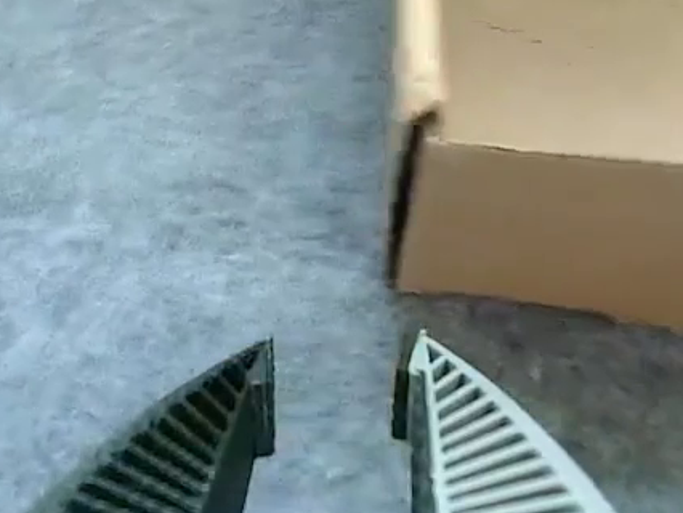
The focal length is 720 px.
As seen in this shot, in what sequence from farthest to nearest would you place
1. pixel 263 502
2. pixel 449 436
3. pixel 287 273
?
pixel 287 273, pixel 263 502, pixel 449 436

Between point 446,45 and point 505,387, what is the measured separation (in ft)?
0.313

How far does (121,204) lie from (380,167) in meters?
0.065

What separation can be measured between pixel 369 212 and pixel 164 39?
0.080 m

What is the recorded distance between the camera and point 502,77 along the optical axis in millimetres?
193

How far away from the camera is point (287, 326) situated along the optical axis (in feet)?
0.532

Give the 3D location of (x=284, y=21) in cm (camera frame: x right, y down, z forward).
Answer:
(-1.6, -6.7, 20.4)

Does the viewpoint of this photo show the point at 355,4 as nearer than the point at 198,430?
No

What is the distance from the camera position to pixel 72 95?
0.631 feet

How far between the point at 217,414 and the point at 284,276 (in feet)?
0.202

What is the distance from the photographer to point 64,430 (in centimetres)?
15.1

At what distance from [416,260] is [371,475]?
0.045 metres

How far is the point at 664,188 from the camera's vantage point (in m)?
0.117

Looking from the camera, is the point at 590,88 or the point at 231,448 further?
the point at 590,88

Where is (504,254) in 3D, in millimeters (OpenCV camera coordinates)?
(31, 0, 140)

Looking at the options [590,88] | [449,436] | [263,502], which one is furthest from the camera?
[590,88]

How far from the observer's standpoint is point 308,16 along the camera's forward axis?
8.06 inches

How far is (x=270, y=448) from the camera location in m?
0.121

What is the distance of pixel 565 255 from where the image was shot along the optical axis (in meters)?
0.139

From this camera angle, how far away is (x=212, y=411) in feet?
0.361

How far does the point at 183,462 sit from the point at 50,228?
0.319 feet

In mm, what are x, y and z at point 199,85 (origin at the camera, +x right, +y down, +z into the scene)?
(-38, -46, 194)

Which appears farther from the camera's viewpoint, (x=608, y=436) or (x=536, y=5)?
(x=536, y=5)
